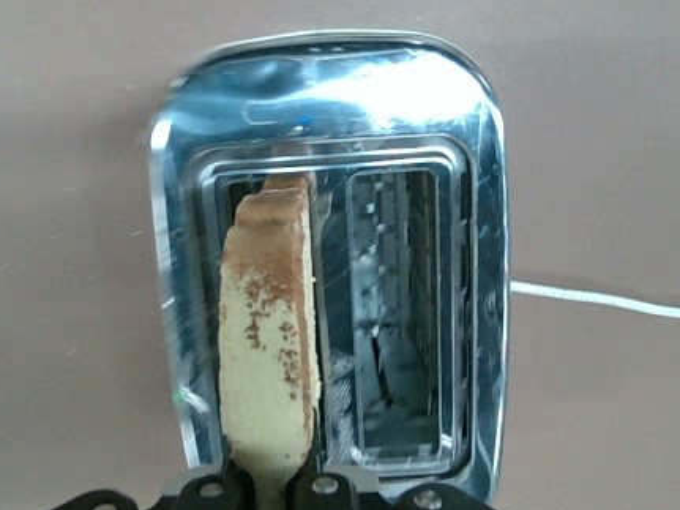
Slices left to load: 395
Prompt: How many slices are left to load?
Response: There are 395 slices left to load.

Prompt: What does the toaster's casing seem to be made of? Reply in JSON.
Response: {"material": "shiny metal"}

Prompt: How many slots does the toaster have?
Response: The toaster has two slots.

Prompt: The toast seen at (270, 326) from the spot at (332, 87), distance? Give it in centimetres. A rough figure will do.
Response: 14 centimeters.

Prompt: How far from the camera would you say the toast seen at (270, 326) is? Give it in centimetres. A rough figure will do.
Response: 12 centimeters.

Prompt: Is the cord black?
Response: No, the cord is white.

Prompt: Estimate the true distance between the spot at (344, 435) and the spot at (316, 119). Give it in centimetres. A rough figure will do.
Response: 15 centimeters.

